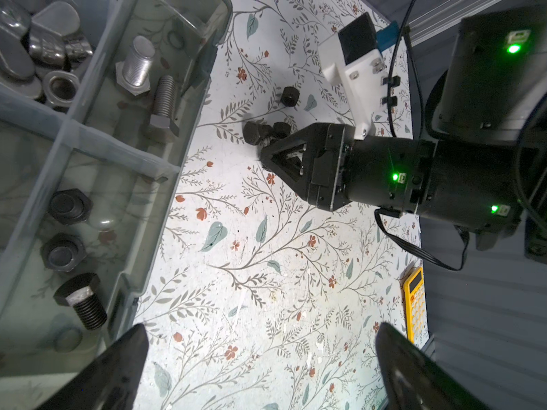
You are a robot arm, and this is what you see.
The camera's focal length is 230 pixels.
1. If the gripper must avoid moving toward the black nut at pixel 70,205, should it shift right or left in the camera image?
right
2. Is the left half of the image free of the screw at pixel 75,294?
no
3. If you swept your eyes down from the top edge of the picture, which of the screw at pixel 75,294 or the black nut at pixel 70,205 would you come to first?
the black nut
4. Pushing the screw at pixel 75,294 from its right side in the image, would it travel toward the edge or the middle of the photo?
the edge
